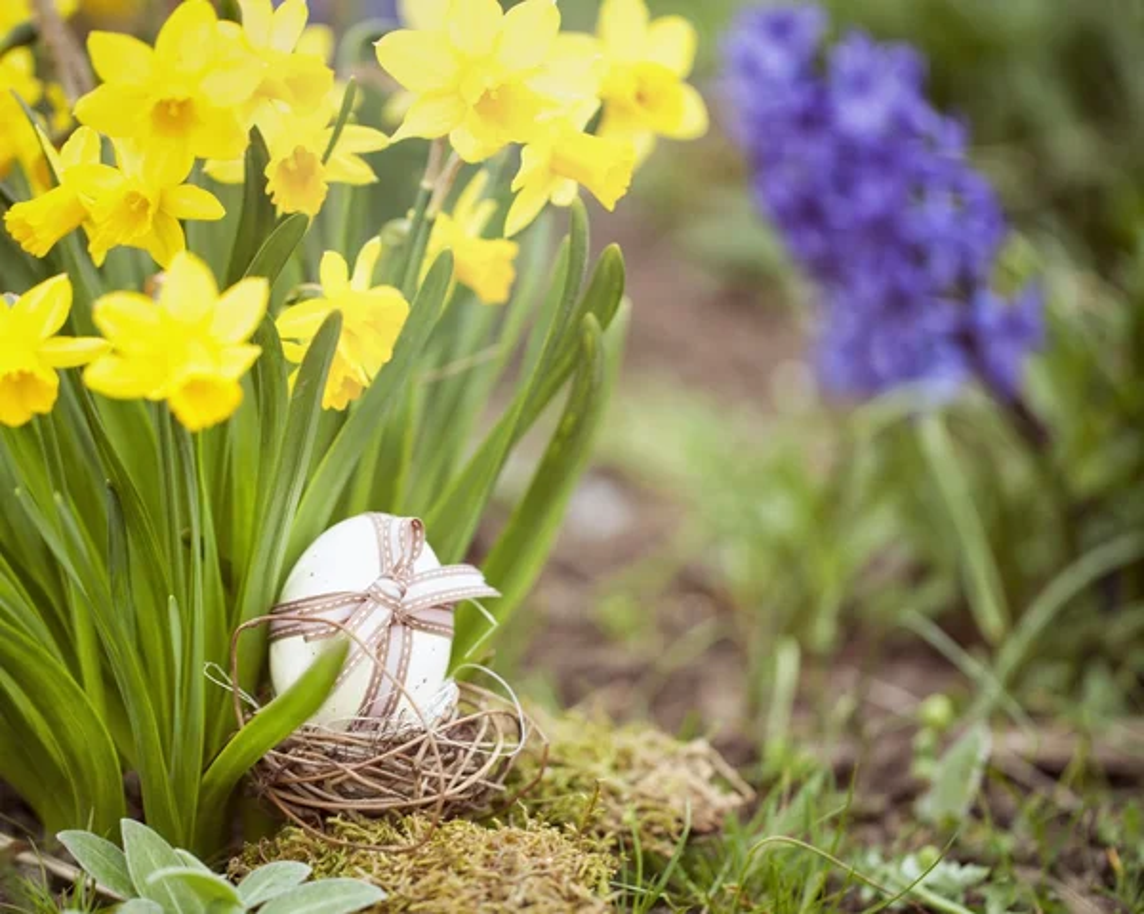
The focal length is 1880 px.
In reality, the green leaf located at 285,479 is 1cm wide.
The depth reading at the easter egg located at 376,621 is 50cm.
